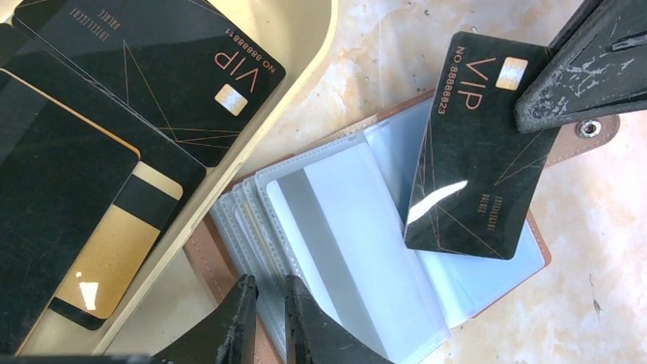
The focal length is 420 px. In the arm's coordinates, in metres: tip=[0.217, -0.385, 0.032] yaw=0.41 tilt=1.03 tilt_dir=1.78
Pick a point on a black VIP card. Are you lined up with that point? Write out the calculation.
Black VIP card: pixel (482, 161)
Spot straight below the gripper: (264, 286)
Offset right in the picture: about 0.084 m
Offset up in the picture: about 0.048 m
Picture right, in the arm's axes = (cos(yaw), sin(yaw)) = (cos(0.41), sin(0.41)) = (0.917, 0.399)
Picture up, in the arm's axes = (-sin(yaw), cos(yaw)) = (-0.399, 0.917)
Move = offset right * picture right + offset up * picture up = 0.084 * (0.917, 0.399) + 0.048 * (-0.399, 0.917) = (0.058, 0.078) m
Target = tip + move = (0.217, -0.385) + (0.058, 0.078) = (0.275, -0.307) m
Distance to move = sqrt(0.058^2 + 0.078^2) = 0.097 m
Lined up (within 0.02 m)? 0.097 >= 0.02, so no
